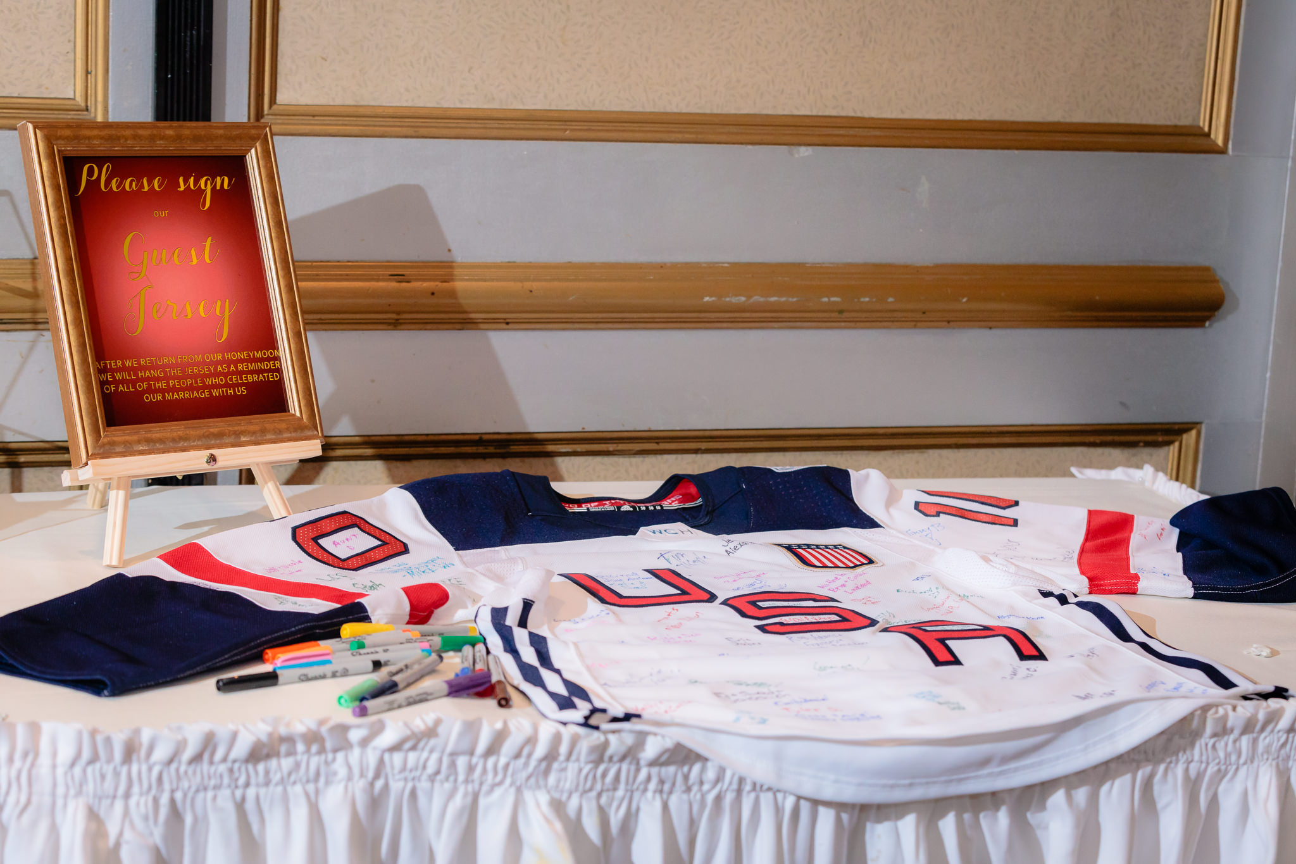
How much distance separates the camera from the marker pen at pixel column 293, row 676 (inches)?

39.8 in

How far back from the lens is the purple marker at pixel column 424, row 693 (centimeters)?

98.1 cm

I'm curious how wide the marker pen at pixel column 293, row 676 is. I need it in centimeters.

1.1 cm

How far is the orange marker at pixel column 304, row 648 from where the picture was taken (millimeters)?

1041 mm

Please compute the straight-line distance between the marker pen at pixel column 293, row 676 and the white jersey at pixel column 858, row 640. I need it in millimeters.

490 mm

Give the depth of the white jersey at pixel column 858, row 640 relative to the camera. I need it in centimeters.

108.3 cm

